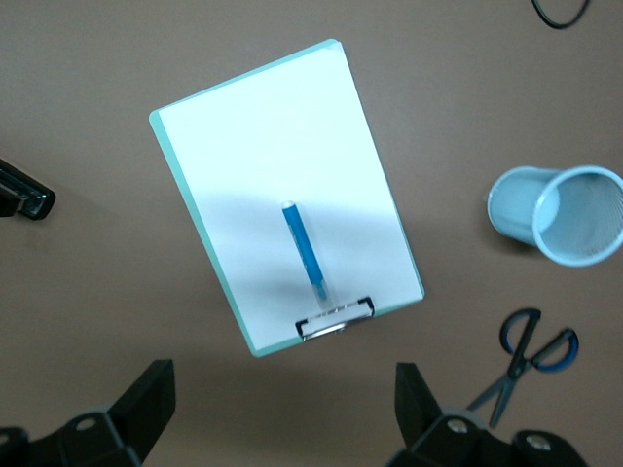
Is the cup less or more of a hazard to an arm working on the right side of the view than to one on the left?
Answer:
more
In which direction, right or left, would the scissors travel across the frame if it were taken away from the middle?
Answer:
right
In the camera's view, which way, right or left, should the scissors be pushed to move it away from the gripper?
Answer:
right
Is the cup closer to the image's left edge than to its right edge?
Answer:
no
